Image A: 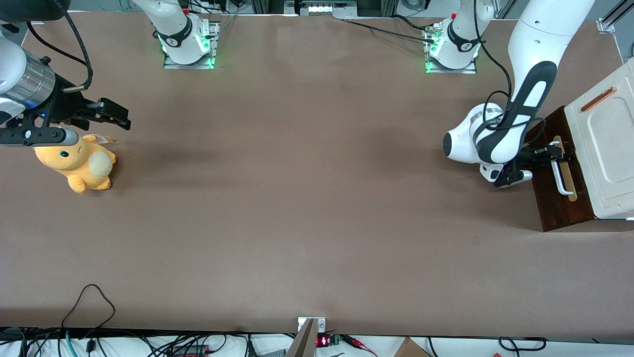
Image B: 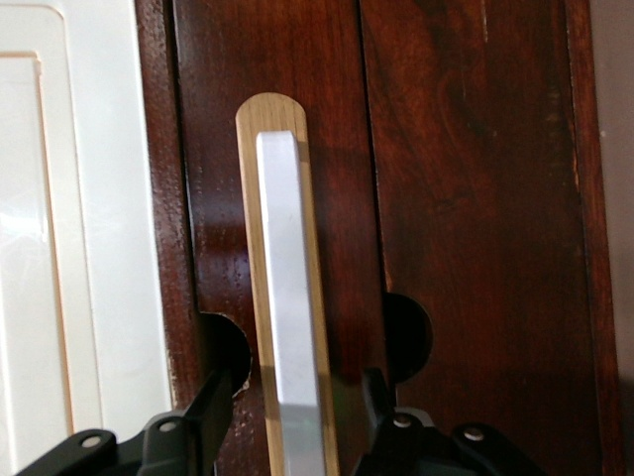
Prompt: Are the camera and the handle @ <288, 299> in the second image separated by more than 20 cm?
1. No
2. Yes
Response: 1

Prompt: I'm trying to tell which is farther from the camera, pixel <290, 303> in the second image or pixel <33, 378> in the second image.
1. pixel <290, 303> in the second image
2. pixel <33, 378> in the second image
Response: 2

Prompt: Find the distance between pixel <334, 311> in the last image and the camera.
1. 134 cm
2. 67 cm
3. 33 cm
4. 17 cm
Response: 4

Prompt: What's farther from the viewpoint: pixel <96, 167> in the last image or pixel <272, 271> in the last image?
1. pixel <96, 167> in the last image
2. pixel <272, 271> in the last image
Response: 1

